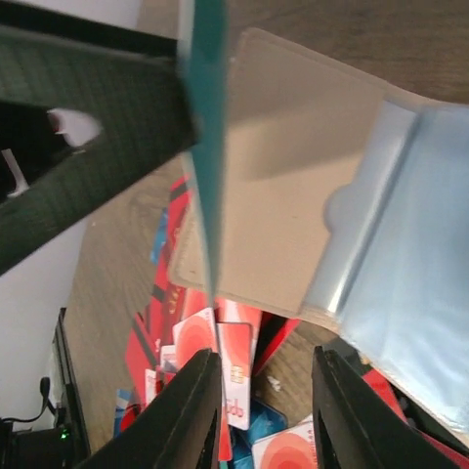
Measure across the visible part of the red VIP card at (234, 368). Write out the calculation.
Physical size: about 5.4 cm
Edges: (234, 323), (234, 426)
Apparent size = 426 - 323 = 103 px
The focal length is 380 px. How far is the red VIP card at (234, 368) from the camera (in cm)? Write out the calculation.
Depth = focal length * physical size / apparent size = 380 * 5.4 / 103 = 19.9 cm
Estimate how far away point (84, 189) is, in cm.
6.8
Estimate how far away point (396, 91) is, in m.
0.147
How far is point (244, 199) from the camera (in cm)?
15.2
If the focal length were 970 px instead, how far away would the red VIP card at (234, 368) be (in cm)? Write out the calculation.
Depth = focal length * physical size / apparent size = 970 * 5.4 / 103 = 50.9 cm
